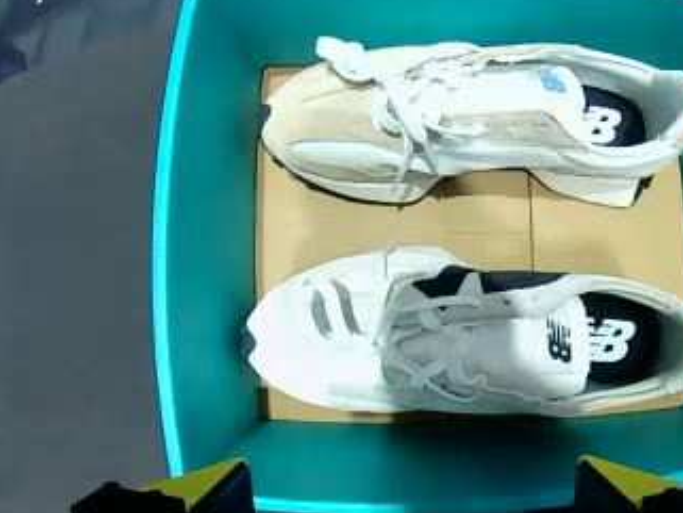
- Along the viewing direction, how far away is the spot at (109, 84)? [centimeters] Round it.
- The camera is 39 cm from the spot at (109, 84).
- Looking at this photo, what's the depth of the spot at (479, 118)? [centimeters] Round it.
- Roughly 23 cm from the viewpoint.
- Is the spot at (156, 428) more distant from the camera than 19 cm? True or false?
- True
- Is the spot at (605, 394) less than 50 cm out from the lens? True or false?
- True
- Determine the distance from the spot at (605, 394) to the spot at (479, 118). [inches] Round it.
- Around 7 in.
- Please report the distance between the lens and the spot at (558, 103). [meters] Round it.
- Depth: 0.23 m.
